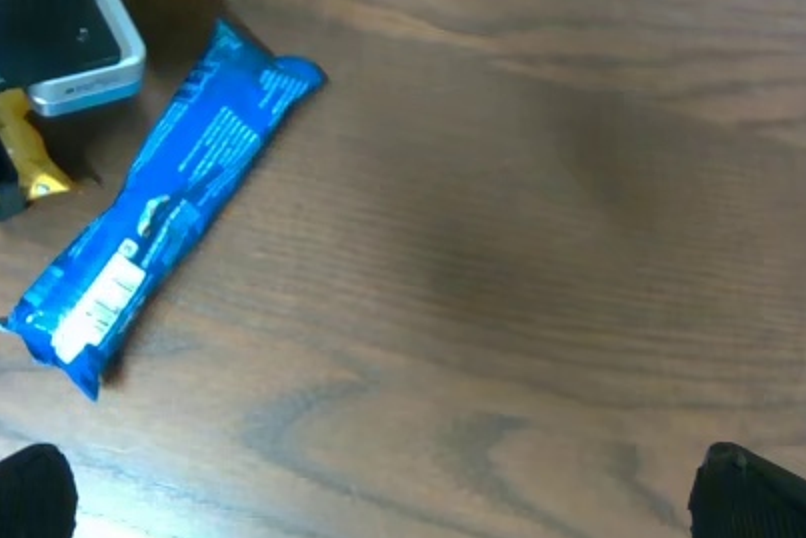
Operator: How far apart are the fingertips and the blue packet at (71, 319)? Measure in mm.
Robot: 214 mm
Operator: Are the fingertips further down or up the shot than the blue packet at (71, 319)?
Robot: down
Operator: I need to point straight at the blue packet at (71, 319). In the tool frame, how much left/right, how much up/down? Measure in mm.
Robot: 127 mm to the left and 63 mm down
